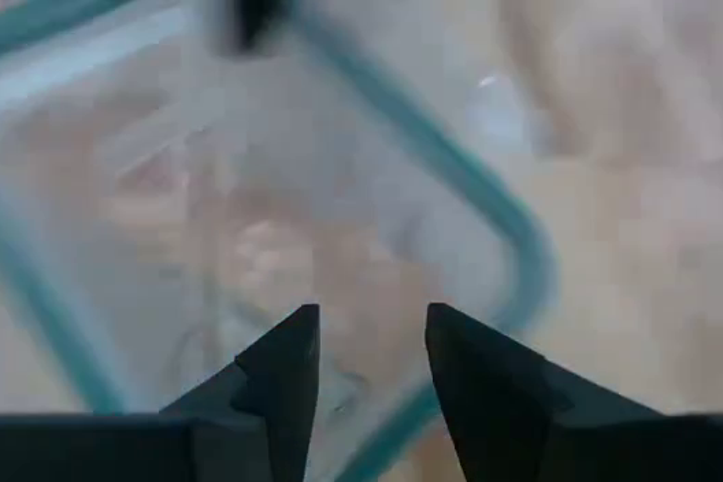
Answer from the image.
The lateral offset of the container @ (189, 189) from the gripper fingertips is 0.075 m to the left.
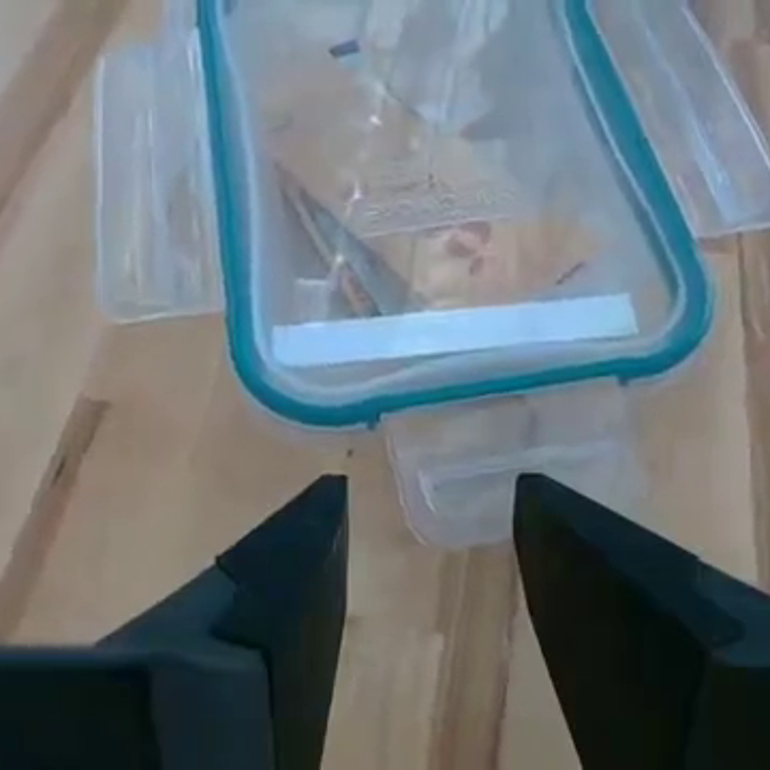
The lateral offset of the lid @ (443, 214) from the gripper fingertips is 0.015 m to the right.
